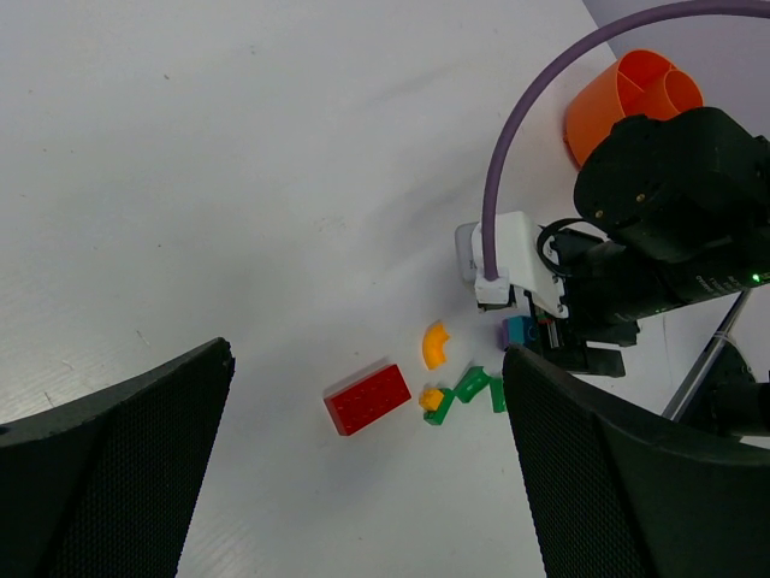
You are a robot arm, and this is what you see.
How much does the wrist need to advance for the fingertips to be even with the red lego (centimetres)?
8.4
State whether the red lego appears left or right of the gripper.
left
